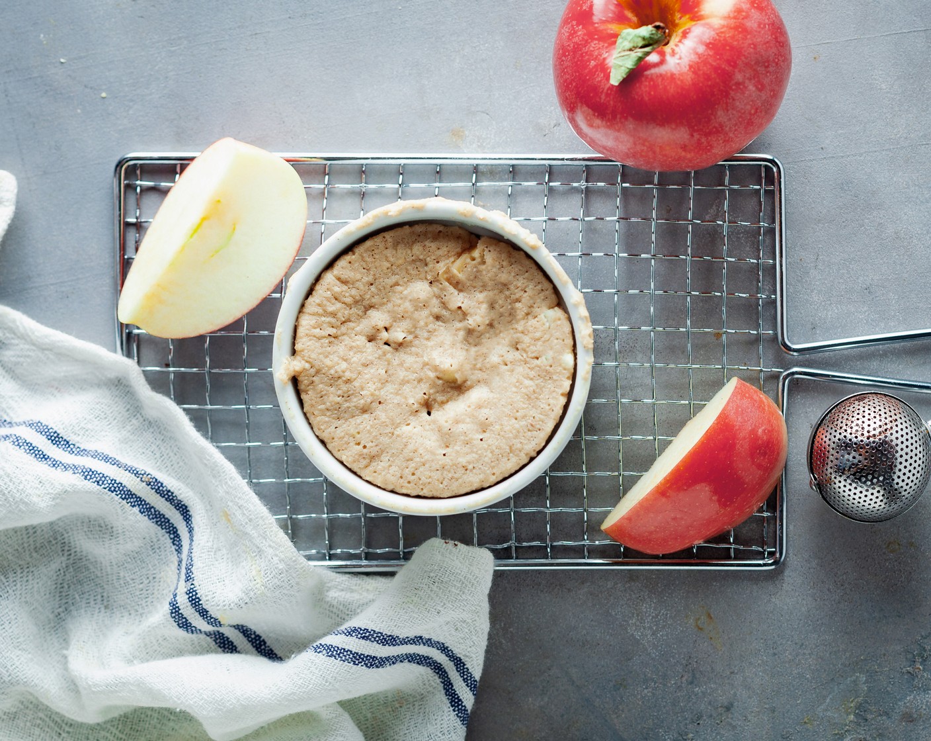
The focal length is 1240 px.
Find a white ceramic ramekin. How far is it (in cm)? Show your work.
Pixel: (473, 225)
Opposite edges: (383, 508), (470, 203)
Apparent span = √((470 - 383)² + (508 - 203)²) = 317 px
Actual span ≈ 9.5 cm
Distance from the camera = focal length · actual span / apparent span = 1240 · 9.5 / 317 = 37.2 cm
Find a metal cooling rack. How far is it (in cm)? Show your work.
Pixel: (641, 321)
Opposite edges: (148, 378), (771, 321)
Apparent span = √((771 - 148)² + (378 - 321)²) = 626 px
Actual span ≈ 20.8 cm
Distance from the camera = focal length · actual span / apparent span = 1240 · 20.8 / 626 = 41.2 cm
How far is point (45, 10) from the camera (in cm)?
41.5
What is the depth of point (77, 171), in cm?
41.4
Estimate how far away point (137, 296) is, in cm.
37.6
